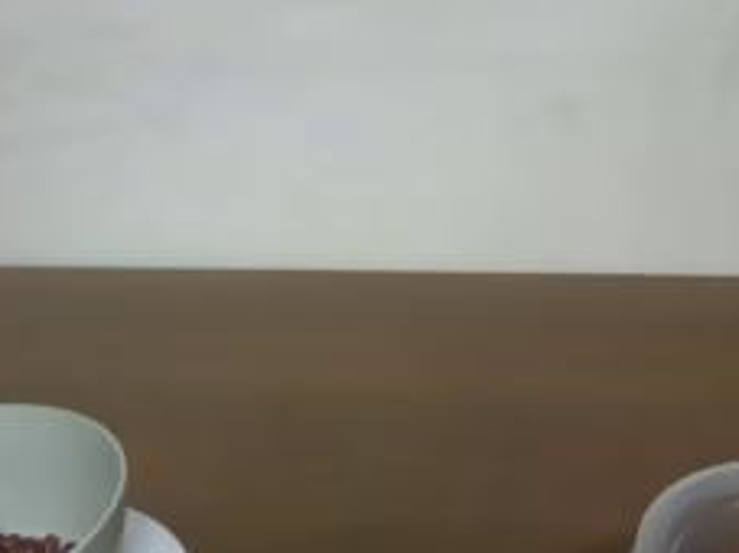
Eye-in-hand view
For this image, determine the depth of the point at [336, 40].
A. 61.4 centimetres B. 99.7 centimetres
A. 61.4 centimetres
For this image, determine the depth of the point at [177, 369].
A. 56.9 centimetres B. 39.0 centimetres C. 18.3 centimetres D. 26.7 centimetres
A. 56.9 centimetres
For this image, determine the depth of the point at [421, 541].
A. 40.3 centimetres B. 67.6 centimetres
A. 40.3 centimetres
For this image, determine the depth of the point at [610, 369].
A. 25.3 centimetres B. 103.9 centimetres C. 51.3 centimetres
C. 51.3 centimetres
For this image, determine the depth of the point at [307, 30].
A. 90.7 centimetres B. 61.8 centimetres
B. 61.8 centimetres
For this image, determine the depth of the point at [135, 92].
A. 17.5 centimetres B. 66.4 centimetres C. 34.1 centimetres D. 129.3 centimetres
B. 66.4 centimetres
